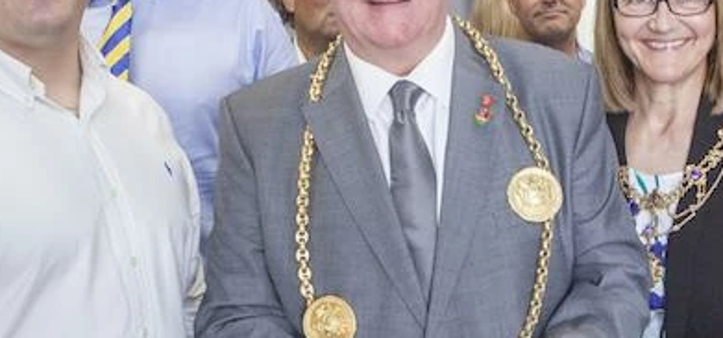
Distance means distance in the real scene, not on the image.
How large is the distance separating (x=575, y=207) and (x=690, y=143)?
46cm

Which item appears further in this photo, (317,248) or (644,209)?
(644,209)

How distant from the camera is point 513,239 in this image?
5.81ft

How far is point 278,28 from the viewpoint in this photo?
10.1 ft

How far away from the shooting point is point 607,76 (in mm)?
2312

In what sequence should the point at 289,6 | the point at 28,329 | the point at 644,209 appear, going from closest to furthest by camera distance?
the point at 28,329 < the point at 644,209 < the point at 289,6

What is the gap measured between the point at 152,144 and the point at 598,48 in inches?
36.4

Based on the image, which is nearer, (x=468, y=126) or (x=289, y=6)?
(x=468, y=126)

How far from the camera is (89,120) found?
189cm

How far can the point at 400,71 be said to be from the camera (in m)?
1.87

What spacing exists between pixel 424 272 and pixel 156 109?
25.2 inches

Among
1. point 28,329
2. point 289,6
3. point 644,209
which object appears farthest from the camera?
point 289,6

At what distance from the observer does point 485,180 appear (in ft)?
5.85

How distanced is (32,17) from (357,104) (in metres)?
0.51

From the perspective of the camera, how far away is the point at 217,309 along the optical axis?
1836 mm

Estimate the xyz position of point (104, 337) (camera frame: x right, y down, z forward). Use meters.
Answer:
(-0.39, 0.26, 1.81)

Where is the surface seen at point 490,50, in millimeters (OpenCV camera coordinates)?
(217, -197, 1905)

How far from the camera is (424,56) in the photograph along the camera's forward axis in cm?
187

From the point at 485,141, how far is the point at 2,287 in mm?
752

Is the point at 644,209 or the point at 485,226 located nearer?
the point at 485,226

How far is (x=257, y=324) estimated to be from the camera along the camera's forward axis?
1.78 meters

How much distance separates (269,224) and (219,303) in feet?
0.49

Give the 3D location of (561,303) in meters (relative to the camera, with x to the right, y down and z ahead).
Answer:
(0.32, 0.22, 1.83)
